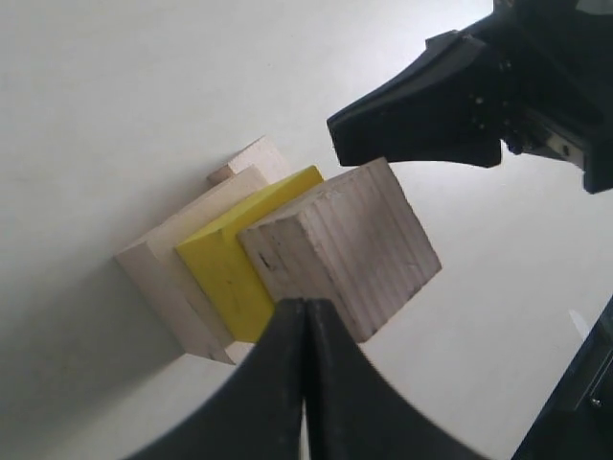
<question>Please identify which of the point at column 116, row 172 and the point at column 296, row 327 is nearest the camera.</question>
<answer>the point at column 296, row 327</answer>
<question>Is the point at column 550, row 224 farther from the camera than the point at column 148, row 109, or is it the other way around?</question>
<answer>the point at column 550, row 224</answer>
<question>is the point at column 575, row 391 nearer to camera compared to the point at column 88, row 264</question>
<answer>no</answer>
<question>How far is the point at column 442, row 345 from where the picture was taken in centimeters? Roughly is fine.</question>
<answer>44 cm</answer>
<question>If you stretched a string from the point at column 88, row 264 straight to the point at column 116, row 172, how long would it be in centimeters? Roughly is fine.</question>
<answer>6 cm</answer>
